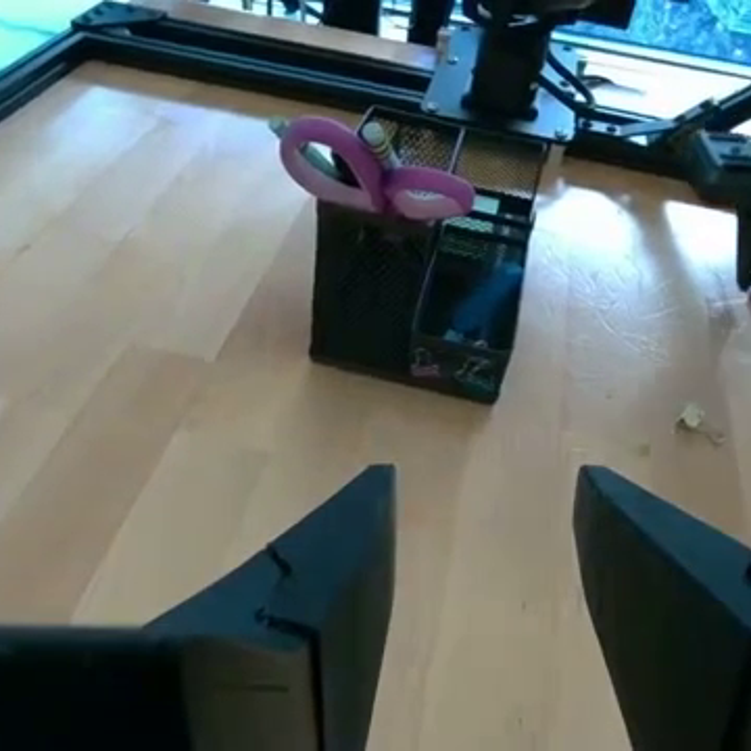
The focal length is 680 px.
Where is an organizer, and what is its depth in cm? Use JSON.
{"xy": [420, 280], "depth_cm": 32.2}
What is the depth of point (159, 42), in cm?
59.0
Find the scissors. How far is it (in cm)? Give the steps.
Location: (420, 195)
Endpoints: (283, 139), (452, 216)
Span in the image = √((452 - 283)² + (216 - 139)²) = 186 px
Real span ≈ 7.0 cm
Depth = focal length · real span / span in the image = 680 · 7.0 / 186 = 25.6 cm
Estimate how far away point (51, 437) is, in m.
0.315
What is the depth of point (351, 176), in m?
0.282
